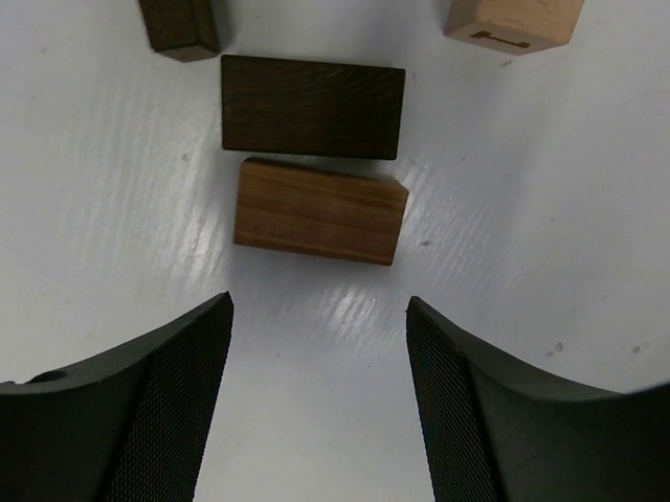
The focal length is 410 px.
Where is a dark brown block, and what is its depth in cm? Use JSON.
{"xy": [312, 108], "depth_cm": 13.2}
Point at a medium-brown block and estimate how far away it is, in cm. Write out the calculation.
Pixel: (318, 212)
Endpoints: (237, 199), (401, 225)
Apparent span = √((401 - 237)² + (225 - 199)²) = 166 px
True span ≈ 5.8 cm
Depth = focal length × true span / apparent span = 410 × 5.8 / 166 = 14.3 cm
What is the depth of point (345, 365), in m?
0.182
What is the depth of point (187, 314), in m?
0.122
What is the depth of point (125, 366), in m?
0.082
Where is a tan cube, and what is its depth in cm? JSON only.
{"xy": [514, 20], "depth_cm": 11.3}
